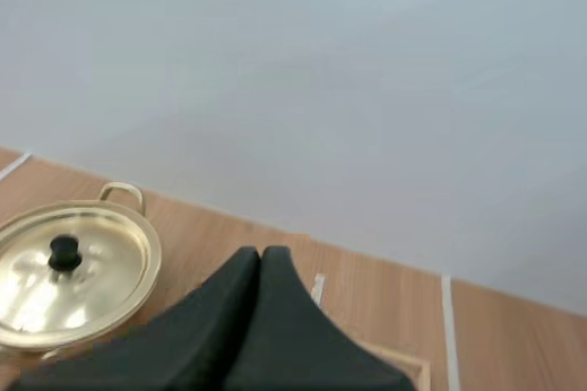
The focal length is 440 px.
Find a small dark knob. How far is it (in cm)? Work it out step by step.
Position in the image: (65, 259)
Opposite edges: (65, 235), (65, 271)
Size in the image = 271 - 235 = 36 px
True size: about 3.3 cm
Depth = focal length * true size / size in the image = 440 * 3.3 / 36 = 40.3 cm
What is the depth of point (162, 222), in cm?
57.8
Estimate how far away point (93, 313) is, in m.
0.382
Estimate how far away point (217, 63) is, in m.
0.499
